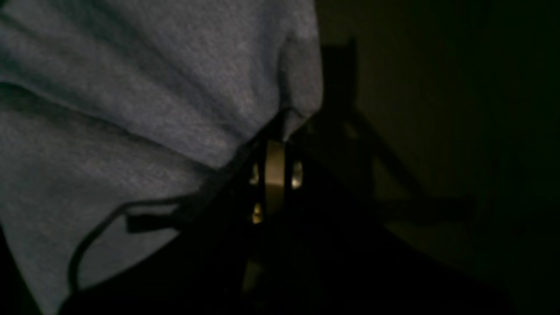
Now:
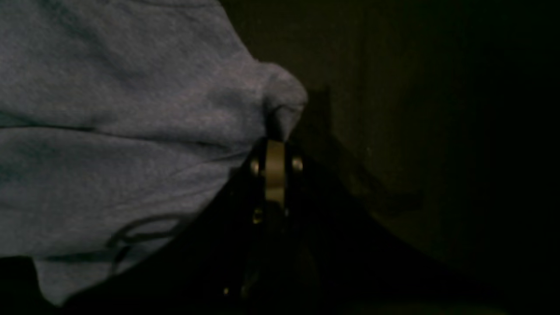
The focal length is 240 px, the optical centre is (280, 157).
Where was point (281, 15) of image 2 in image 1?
out of view
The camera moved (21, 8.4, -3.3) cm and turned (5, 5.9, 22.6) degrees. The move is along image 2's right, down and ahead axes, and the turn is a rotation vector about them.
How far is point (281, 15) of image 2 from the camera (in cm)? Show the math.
In image 1: out of view, so can't triangulate
Depth ≈ 17.4 cm
